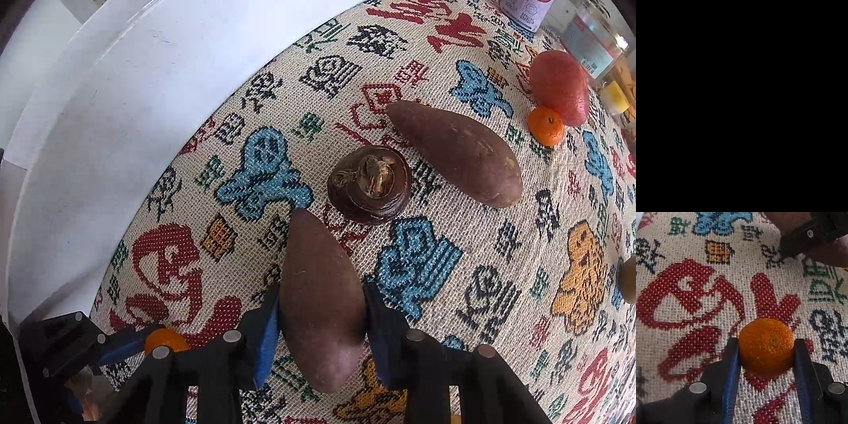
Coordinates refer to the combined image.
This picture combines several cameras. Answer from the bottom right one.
Input: How wide is the small round orange mandarin at [766, 351], for grasping purposes? No need to be exact.
Output: 26 mm
Input: How far does the camera sit from the small round orange mandarin at [766, 351]? No need to be exact.
Output: 102 mm
